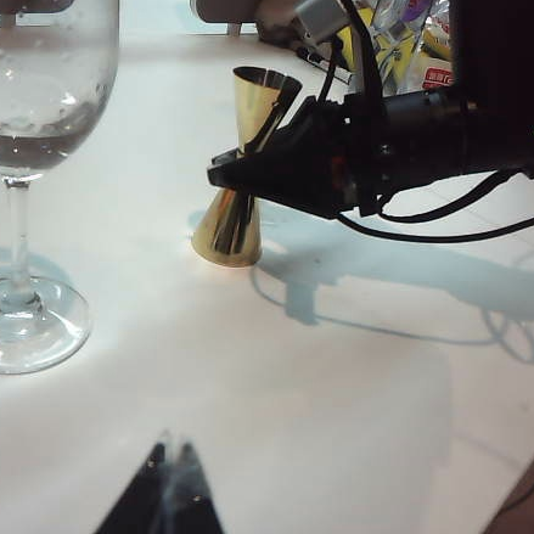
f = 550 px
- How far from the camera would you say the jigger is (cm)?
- 37.4 cm
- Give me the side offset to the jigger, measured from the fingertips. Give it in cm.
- 0.8 cm to the right
